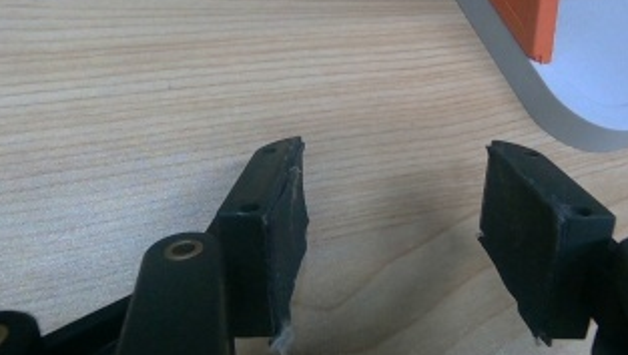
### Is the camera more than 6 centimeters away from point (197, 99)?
Yes.

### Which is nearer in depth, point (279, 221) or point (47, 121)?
Point (279, 221).

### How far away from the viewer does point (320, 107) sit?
12.7 centimeters.

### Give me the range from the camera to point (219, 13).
14.0 centimeters.

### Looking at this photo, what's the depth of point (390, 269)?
10.6 centimeters.

